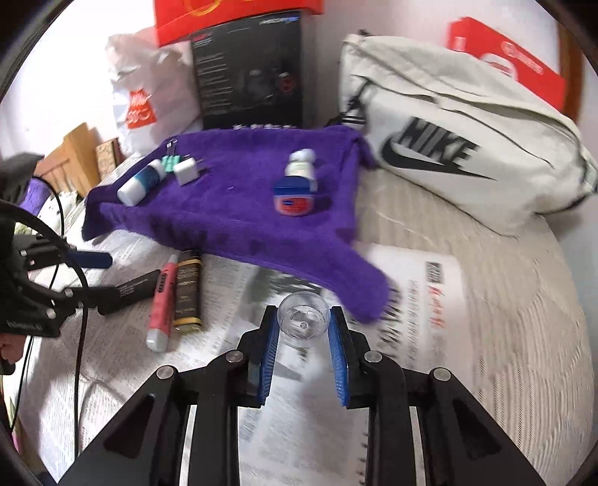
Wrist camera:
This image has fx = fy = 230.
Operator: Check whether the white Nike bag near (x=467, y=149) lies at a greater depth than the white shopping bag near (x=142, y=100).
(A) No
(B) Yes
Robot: (A) No
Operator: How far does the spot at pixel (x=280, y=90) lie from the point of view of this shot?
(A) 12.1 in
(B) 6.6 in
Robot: (A) 12.1 in
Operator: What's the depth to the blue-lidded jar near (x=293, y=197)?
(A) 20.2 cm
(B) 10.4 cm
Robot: (A) 20.2 cm
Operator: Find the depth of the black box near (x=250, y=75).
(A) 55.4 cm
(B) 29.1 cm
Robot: (B) 29.1 cm
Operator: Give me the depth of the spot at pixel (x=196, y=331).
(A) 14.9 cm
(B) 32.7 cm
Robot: (A) 14.9 cm
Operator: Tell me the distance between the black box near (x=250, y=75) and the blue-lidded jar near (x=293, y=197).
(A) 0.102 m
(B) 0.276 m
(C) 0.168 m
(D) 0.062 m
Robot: (B) 0.276 m
